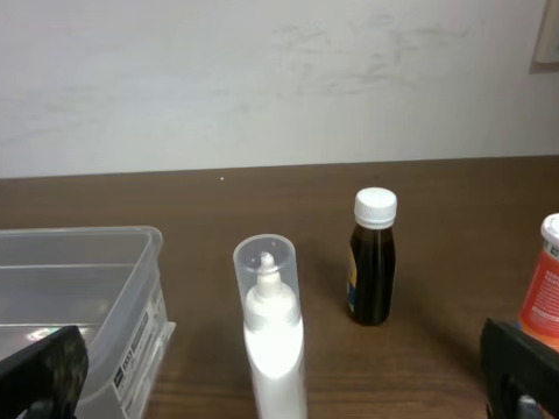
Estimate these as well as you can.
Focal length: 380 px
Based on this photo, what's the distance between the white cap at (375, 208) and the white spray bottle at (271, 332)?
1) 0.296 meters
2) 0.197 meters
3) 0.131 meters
3)
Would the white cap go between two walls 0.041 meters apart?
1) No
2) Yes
2)
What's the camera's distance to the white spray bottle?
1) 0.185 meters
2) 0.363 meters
1)
